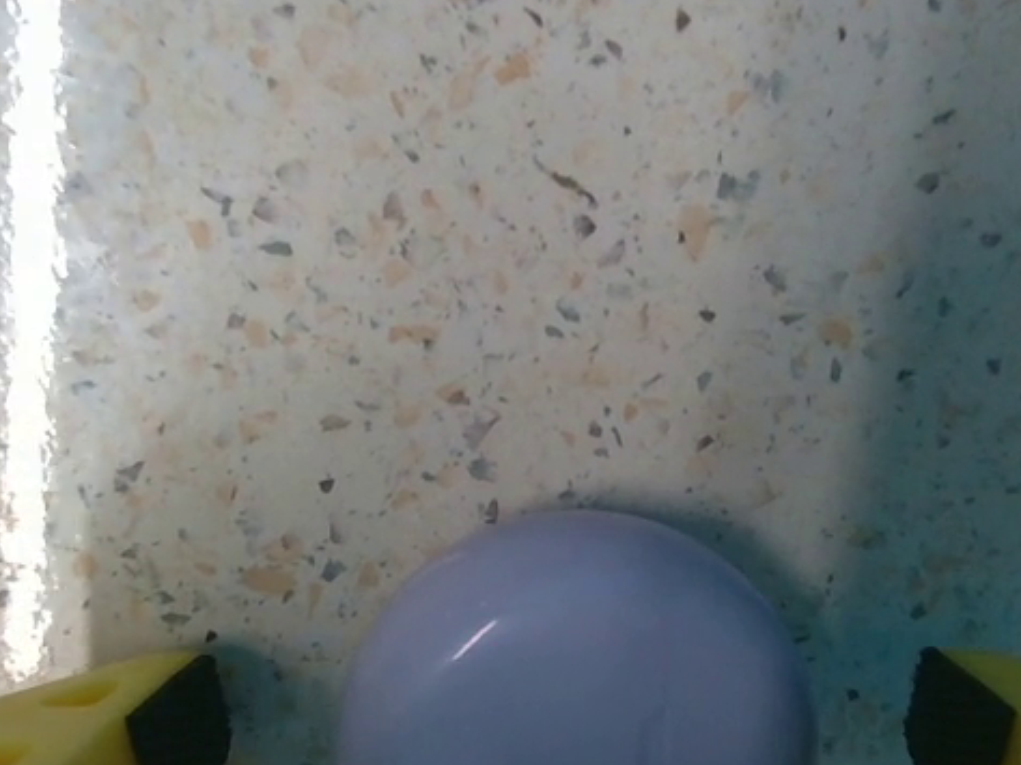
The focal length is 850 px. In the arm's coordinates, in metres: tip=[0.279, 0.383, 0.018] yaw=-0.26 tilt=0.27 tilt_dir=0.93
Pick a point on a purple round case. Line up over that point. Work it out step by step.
Purple round case: at (578, 705)
Going straight down, the gripper lands at: (565, 692)
Gap right in the image ≈ -0.001 m
Gap up in the image ≈ 0.007 m
Image right, in the arm's axes = (cos(yaw), sin(yaw)) = (cos(-0.26), sin(-0.26)) = (0.966, -0.257)
Image up, in the arm's axes = (-sin(yaw), cos(yaw)) = (0.257, 0.966)
Move = gap right · image right + gap up · image up = -0.001 · (0.966, -0.257) + 0.007 · (0.257, 0.966) = (0.001, 0.007) m
New position = tip + move = (0.279, 0.383) + (0.001, 0.007) = (0.280, 0.390) m
Length of the move = √(0.001² + 0.007²) = 0.007 m
Lined up before moving (within 0.02 m)? 0.007 < 0.02, so yes
